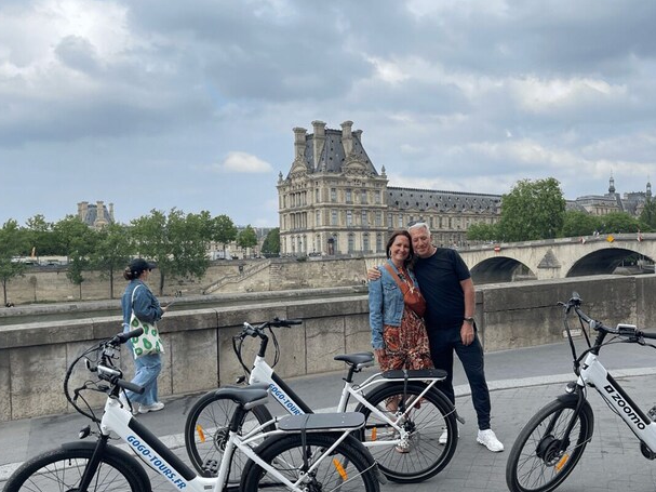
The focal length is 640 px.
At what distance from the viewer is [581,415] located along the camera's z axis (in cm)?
365

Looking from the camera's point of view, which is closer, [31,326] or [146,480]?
[146,480]

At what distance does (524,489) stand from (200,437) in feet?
6.80

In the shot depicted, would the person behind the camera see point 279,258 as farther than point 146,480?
Yes

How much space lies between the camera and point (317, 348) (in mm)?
7797

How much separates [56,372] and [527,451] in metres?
4.84

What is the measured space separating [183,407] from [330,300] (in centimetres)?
239

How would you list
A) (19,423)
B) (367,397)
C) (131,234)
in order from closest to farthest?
(367,397)
(19,423)
(131,234)

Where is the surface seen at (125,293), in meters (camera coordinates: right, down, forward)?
(-1.88, 0.45, 6.04)

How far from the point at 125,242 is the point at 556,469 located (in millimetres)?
66986

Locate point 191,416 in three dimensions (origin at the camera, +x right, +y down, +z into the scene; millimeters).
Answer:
(-895, 1126, 4238)

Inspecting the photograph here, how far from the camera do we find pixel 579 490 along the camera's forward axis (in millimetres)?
3795

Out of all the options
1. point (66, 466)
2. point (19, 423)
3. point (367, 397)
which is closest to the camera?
point (66, 466)

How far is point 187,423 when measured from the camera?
14.1 ft

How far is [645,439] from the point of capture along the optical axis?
3641mm

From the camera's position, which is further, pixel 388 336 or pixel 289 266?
pixel 289 266

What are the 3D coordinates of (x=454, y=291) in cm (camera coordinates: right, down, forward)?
(93, 33, 464)

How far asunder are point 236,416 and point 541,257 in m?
53.4

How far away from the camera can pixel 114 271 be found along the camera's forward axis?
66.2m

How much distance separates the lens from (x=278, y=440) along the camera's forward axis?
312 centimetres

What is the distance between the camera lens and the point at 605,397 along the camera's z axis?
3616mm

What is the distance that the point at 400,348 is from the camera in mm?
4607

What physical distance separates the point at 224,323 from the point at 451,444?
371 cm
